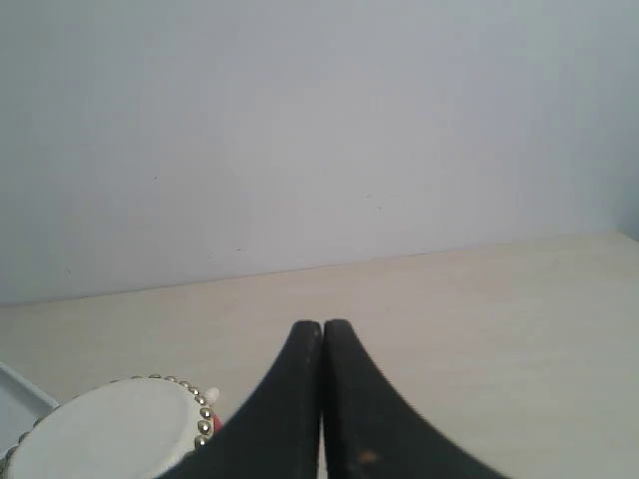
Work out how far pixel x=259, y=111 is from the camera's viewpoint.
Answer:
The camera sees pixel x=259, y=111 at a depth of 24 in.
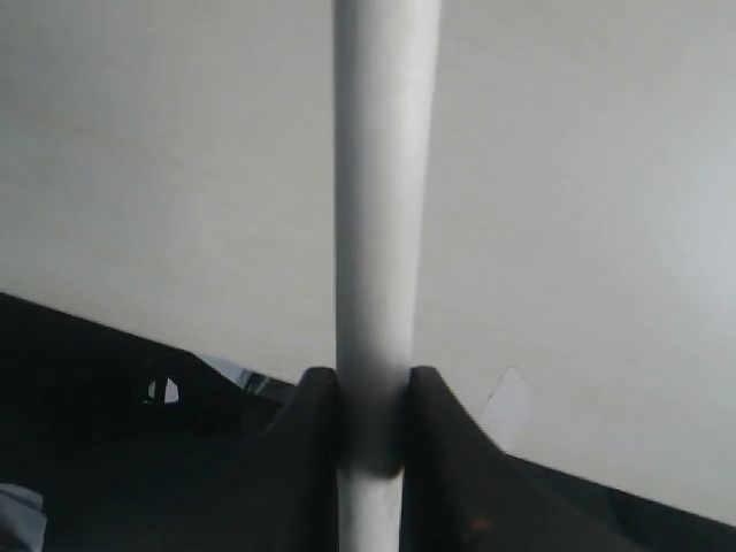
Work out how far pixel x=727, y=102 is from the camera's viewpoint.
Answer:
The camera sees pixel x=727, y=102 at a depth of 7 in.
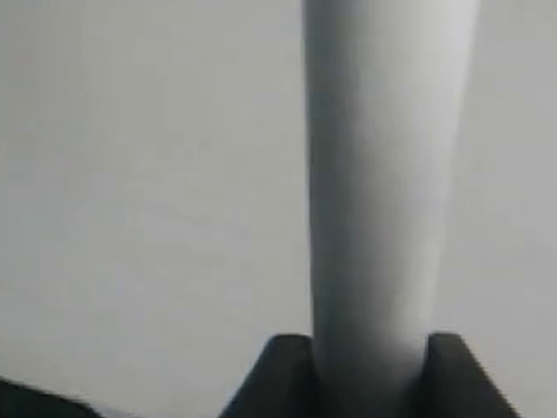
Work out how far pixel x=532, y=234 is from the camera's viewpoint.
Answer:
The camera sees pixel x=532, y=234 at a depth of 9 in.
